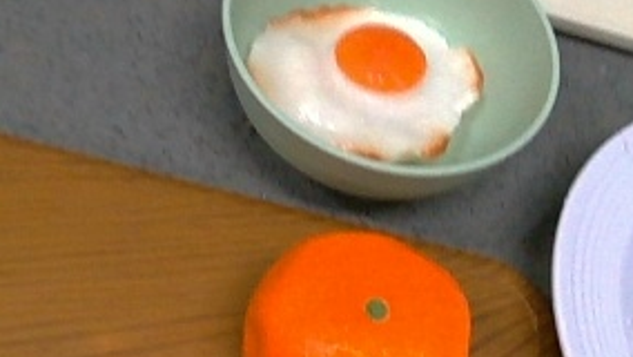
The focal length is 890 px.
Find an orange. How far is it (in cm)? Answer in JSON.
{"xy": [359, 324], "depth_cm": 26.5}
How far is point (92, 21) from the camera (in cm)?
39.8
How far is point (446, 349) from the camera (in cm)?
26.8
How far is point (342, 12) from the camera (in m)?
0.394
